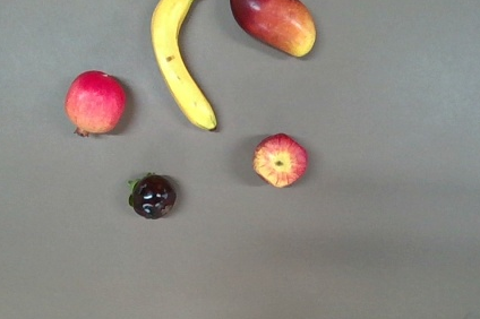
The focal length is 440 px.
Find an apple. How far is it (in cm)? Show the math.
Pixel: (281, 157)
Edge pixels: (261, 141), (298, 178)
Span in pixels = √((298 − 261)² + (178 − 141)²) = 52 px
Physical span ≈ 6.6 cm
Depth = focal length × physical span / span in pixels = 440 × 6.6 / 52 = 55.8 cm
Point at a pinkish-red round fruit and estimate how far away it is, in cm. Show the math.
Pixel: (96, 95)
Edge pixels: (89, 72), (101, 133)
Span in pixels = √((101 − 89)² + (133 − 72)²) = 62 px
Physical span ≈ 7.7 cm
Depth = focal length × physical span / span in pixels = 440 × 7.7 / 62 = 54.6 cm
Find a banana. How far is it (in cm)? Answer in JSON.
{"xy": [172, 9], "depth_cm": 54.9}
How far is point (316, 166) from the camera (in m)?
0.621
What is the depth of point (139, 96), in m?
0.607
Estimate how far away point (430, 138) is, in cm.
60.9
